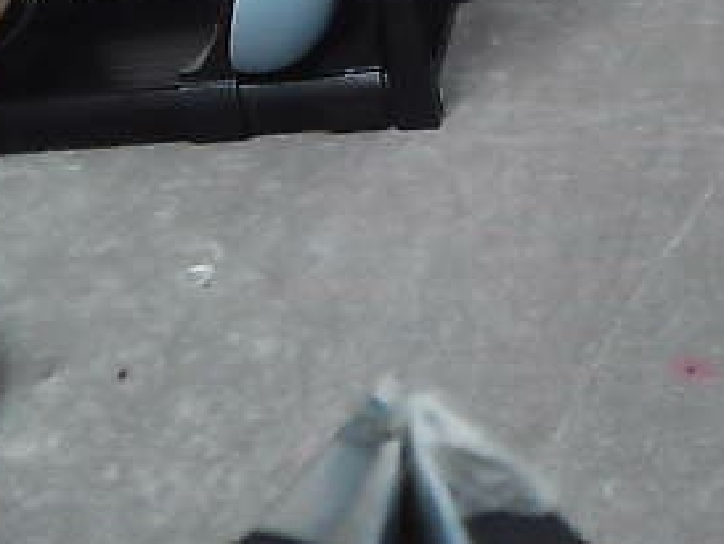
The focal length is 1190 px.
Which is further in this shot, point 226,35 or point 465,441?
point 226,35

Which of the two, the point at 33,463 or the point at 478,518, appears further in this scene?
the point at 33,463

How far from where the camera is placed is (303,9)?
387 mm

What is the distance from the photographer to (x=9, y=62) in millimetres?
486

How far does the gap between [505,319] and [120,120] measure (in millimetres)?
191

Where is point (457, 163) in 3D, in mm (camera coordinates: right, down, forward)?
(32, -37, 401)

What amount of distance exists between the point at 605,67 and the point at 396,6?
87 millimetres

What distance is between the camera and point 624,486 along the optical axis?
278 millimetres

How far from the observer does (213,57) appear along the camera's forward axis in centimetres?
43.4

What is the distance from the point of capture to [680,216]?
35.3cm

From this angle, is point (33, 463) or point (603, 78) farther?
point (603, 78)

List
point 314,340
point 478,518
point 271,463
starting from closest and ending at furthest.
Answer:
point 478,518 < point 271,463 < point 314,340

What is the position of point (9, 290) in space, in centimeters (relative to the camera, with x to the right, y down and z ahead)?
(-11.4, 0.6, 39.4)

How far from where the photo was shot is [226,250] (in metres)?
0.388

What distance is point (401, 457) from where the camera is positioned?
0.374ft

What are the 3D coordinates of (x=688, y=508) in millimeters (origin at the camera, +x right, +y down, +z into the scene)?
(73, 53, 269)

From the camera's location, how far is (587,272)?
341mm

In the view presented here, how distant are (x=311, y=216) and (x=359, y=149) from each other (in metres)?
0.041

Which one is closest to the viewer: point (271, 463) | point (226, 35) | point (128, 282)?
point (271, 463)

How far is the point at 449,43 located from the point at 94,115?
0.141 m

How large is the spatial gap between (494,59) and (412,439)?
35.4cm

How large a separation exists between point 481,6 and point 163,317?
0.691 feet

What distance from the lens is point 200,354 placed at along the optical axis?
348 mm
